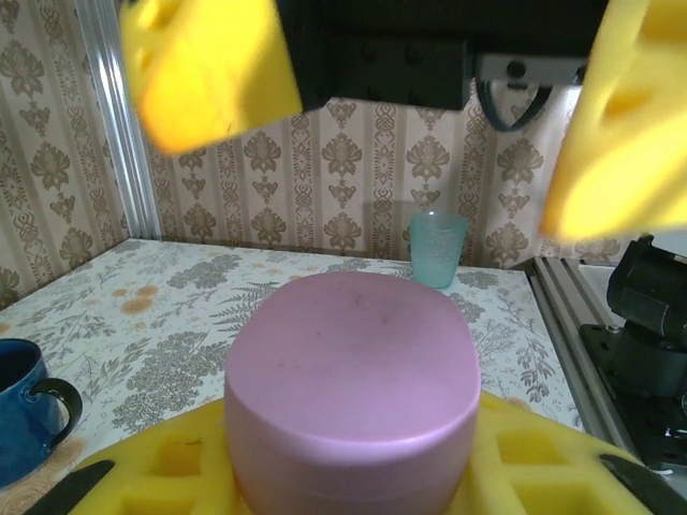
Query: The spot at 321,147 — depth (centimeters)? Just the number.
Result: 69.5
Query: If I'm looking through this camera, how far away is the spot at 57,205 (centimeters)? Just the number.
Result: 64.7
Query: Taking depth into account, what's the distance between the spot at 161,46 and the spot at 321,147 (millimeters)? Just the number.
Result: 618
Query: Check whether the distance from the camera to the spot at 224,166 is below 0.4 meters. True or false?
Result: false
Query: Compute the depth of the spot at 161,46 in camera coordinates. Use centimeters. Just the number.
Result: 9.3
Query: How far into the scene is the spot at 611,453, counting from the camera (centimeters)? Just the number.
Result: 6.2
